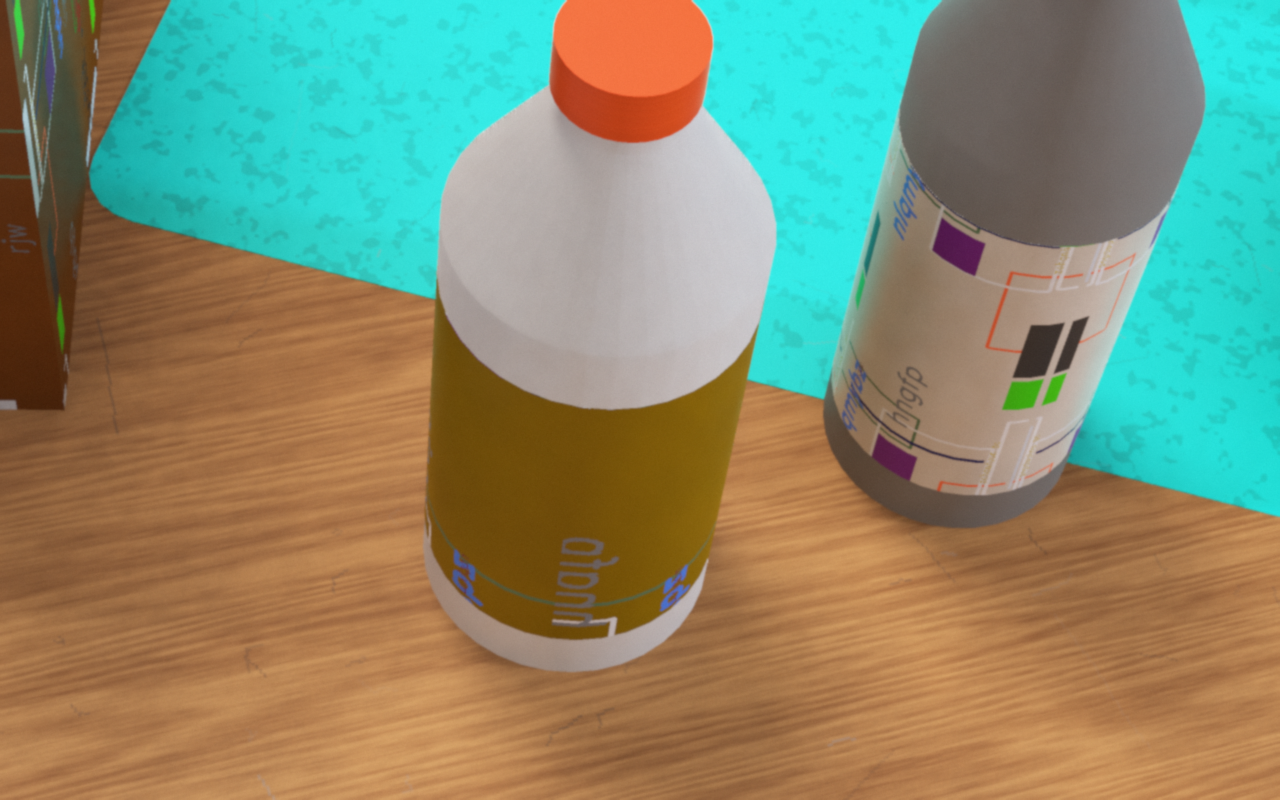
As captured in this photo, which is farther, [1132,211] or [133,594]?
[133,594]

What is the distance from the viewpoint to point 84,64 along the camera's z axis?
68.4cm

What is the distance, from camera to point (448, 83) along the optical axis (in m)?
0.724

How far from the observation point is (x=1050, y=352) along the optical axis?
0.598 metres

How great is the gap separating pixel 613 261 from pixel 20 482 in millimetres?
196

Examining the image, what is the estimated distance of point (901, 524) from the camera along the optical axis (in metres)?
0.655

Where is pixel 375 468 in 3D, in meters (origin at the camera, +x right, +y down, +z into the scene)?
(-0.065, 0.017, 0.651)

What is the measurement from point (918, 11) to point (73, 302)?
0.254 metres

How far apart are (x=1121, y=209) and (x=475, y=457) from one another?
0.479ft

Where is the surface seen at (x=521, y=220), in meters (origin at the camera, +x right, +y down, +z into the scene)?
(-0.023, -0.035, 0.517)

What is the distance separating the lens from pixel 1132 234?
1.872ft

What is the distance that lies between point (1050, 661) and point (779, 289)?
0.408ft

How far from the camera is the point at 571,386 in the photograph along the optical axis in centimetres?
53.0

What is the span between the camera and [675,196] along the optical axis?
0.511 m

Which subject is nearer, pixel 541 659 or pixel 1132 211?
pixel 1132 211

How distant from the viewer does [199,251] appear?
684 millimetres

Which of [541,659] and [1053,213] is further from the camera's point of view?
[541,659]

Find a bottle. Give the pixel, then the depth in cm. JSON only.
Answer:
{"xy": [592, 345], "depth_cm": 52.0}
